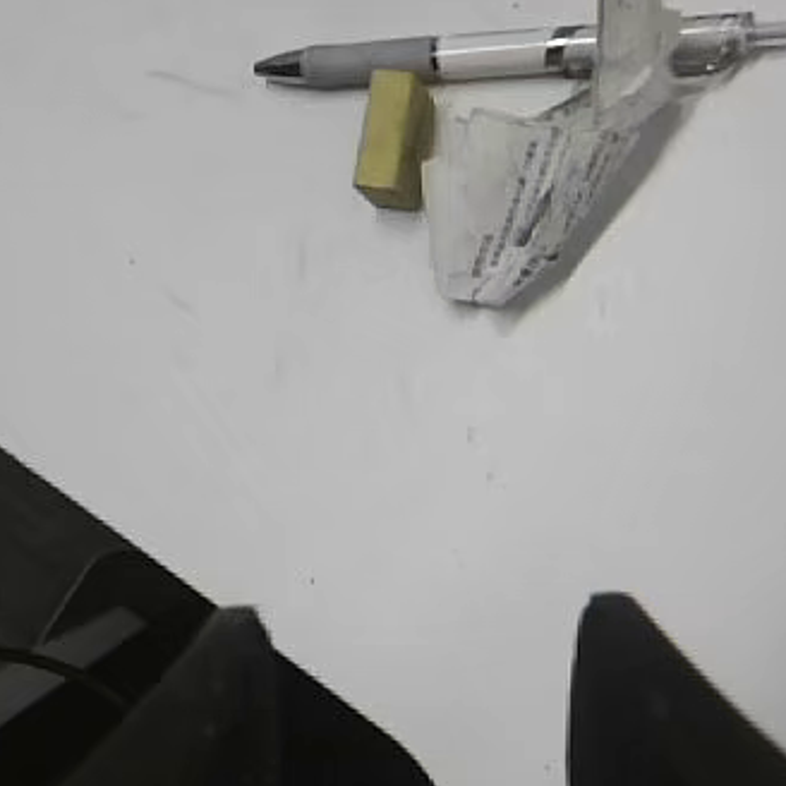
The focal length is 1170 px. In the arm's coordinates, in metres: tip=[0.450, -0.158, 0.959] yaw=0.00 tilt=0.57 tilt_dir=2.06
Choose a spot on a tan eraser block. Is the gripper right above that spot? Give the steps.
Tan eraser block: at (394, 137)
Spot straight below the gripper: (617, 594)
Gap right in the image ≈ -0.053 m
Gap up in the image ≈ 0.115 m
Image right, in the arm's axes = (cos(yaw), sin(yaw)) = (cos(0.00), sin(0.00)) = (1.000, 0.000)
Image up, in the arm's axes = (-sin(yaw), cos(yaw)) = (0.000, 1.000)
Move = gap right × image right + gap up × image up = -0.053 × (1.000, 0.000) + 0.115 × (0.000, 1.000) = (-0.053, 0.115) m
New position = tip + move = (0.450, -0.158) + (-0.053, 0.115) = (0.397, -0.043) m
Distance to move = √((-0.053)² + 0.115²) = 0.127 m
Lined up (within 0.02 m)? 0.127 ≥ 0.02, so no
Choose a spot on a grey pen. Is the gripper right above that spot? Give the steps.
Grey pen: at (478, 53)
Spot straight below the gripper: (617, 594)
Gap right in the image ≈ -0.035 m
Gap up in the image ≈ 0.142 m
Image right, in the arm's axes = (cos(yaw), sin(yaw)) = (cos(0.00), sin(0.00)) = (1.000, 0.000)
Image up, in the arm's axes = (-sin(yaw), cos(yaw)) = (0.000, 1.000)
Move = gap right × image right + gap up × image up = -0.035 × (1.000, 0.000) + 0.142 × (0.000, 1.000) = (-0.035, 0.142) m
New position = tip + move = (0.450, -0.158) + (-0.035, 0.142) = (0.415, -0.016) m
Distance to move = √((-0.035)² + 0.142²) = 0.146 m
Lined up (within 0.02 m)? 0.146 ≥ 0.02, so no
